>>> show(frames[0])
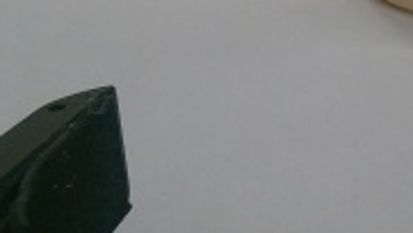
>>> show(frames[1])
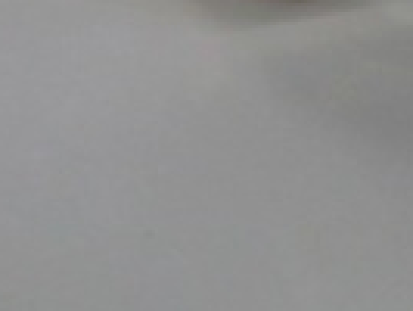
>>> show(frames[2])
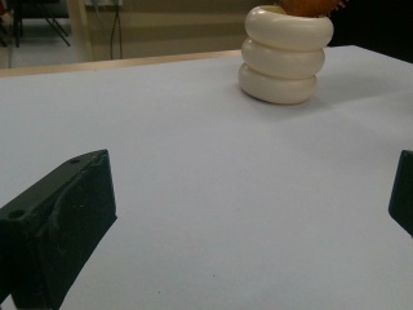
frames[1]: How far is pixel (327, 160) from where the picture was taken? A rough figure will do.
Approximately 252 millimetres
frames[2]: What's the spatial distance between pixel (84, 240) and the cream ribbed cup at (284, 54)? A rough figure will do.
Approximately 294 millimetres
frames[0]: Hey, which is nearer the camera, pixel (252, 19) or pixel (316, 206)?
Pixel (316, 206)
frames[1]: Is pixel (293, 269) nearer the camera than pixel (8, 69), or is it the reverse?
Pixel (293, 269)
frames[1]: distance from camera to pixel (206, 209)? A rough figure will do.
Approximately 215 millimetres
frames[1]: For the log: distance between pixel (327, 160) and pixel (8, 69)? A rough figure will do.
Approximately 123 millimetres
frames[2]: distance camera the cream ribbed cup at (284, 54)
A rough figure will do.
Approximately 309 millimetres
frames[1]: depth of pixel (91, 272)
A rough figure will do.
Approximately 185 millimetres
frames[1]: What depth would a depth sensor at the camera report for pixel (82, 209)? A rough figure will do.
Approximately 202 millimetres
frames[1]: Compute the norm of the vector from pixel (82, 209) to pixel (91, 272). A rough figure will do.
Approximately 24 millimetres
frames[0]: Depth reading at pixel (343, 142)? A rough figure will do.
Approximately 217 millimetres
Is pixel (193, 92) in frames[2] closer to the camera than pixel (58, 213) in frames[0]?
No
